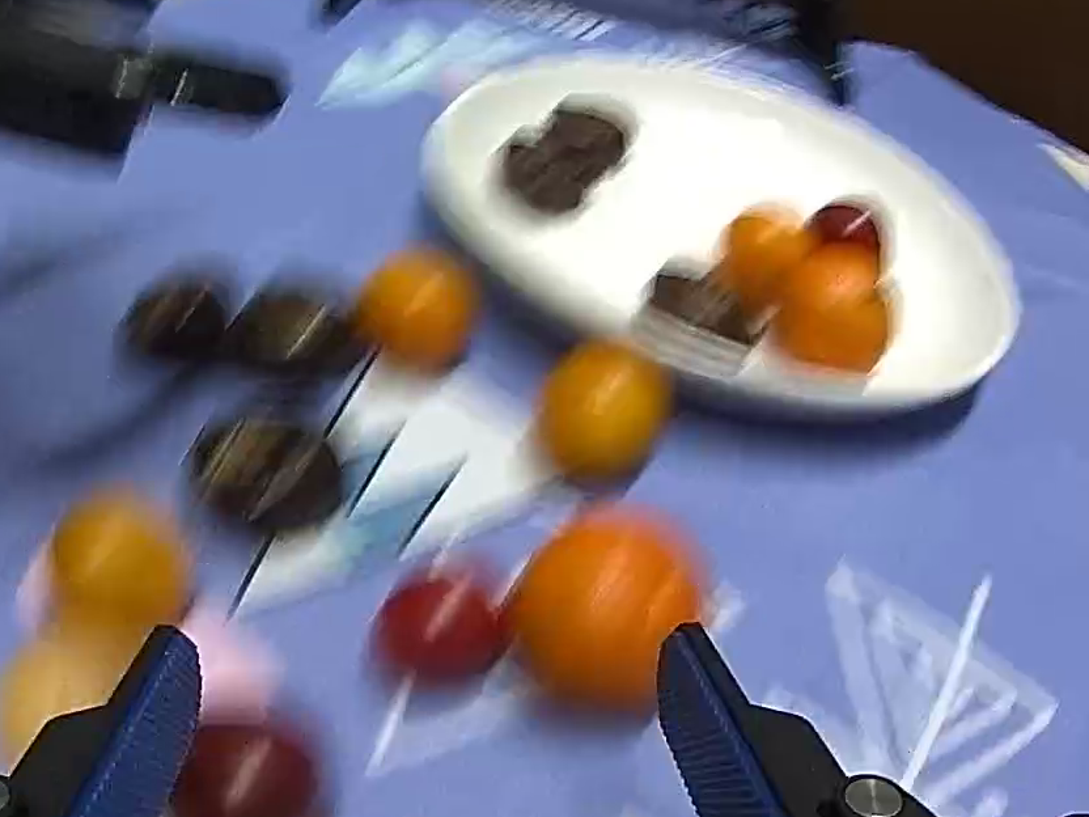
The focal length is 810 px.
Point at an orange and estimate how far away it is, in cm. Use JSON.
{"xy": [605, 592], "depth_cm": 16.5}
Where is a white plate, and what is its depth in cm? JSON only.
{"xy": [714, 149], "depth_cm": 37.8}
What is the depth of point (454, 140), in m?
0.316
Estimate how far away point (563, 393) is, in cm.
22.3
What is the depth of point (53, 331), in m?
0.270
